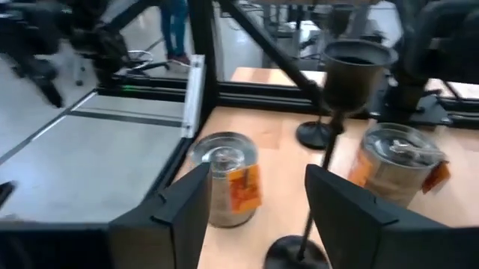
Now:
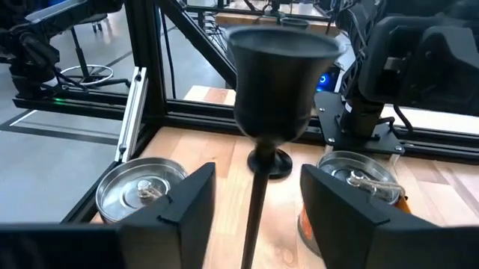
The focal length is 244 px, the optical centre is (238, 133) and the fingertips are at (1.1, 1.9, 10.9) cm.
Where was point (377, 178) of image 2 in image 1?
[419, 145]
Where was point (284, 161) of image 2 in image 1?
[328, 133]
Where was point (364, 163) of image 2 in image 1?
[407, 133]
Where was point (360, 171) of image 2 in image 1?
[403, 140]
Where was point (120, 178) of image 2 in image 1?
[202, 147]
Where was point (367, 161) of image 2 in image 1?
[410, 131]
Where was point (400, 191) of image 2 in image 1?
[442, 156]
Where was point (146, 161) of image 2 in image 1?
[219, 135]
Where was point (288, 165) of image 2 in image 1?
[330, 137]
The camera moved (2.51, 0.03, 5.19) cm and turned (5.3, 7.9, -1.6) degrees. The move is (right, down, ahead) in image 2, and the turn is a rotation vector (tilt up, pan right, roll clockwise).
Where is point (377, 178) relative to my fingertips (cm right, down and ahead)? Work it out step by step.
Match in image 1: (419, 145)
Lens distortion: small
Corrected for the turn = (419, 145) rotated by (-5.3, -7.9, 1.6) degrees = (372, 170)
Parallax in y = 170 - 178 = -8 px, too small to triangulate
Depth by eye ~ 22.8 cm
Right of the camera ~ 13.2 cm
Down from the camera ~ 4.2 cm
From the fingertips = (right, down, depth) - fingertips = (13.2, 4.2, 22.8) - (1.1, 1.9, 10.9) = (12.1, 2.3, 11.9) cm
Would closing now pinch that exact spot? no
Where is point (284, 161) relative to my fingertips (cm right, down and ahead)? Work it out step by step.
Match in image 1: (328, 133)
Lens distortion: small
Corrected for the turn = (328, 133) rotated by (-5.3, -7.9, 1.6) degrees = (291, 157)
Parallax in x = 291 - 284 = 7 px, too small to triangulate
Depth by eye ~ 36.7 cm
Right of the camera = (x - centre x) * depth / focal length = (284 - 238) * 36.7 / 244 = 6.9 cm
Down from the camera = (y - centre y) * depth / focal length = (161 - 133) * 36.7 / 244 = 4.2 cm
From the fingertips = (right, down, depth) - fingertips = (6.9, 4.2, 36.7) - (1.1, 1.9, 10.9) = (5.8, 2.3, 25.8) cm
Would closing now pinch that exact spot? no
